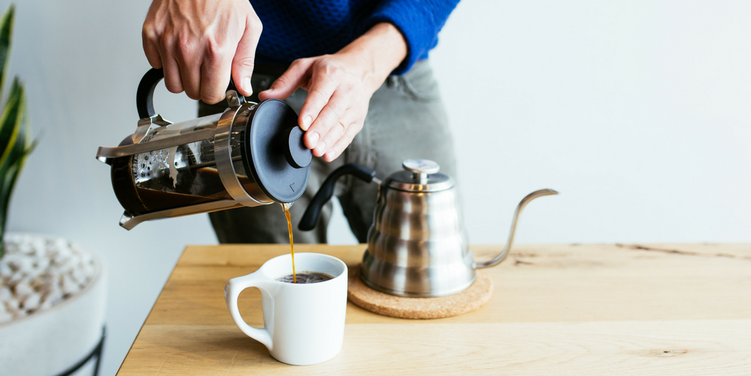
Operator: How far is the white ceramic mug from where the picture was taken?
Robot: 55.1 cm
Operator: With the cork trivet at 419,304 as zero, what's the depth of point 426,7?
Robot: 14.3 cm
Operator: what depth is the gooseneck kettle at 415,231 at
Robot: 68.1 cm
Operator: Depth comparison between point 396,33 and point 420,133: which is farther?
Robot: Point 420,133
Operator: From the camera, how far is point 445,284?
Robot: 68.9 cm
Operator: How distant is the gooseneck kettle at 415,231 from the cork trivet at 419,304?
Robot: 8.1 cm
